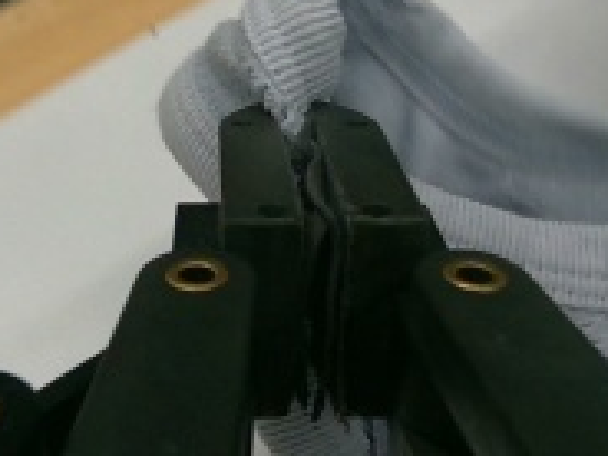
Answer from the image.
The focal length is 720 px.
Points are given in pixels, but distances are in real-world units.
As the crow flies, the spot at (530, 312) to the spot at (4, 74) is 298 mm.
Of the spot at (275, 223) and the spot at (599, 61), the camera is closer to the spot at (275, 223).
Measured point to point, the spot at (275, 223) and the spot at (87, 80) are 218 mm apart.
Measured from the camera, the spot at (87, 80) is 274 mm away.
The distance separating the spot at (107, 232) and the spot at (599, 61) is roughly 175 mm.
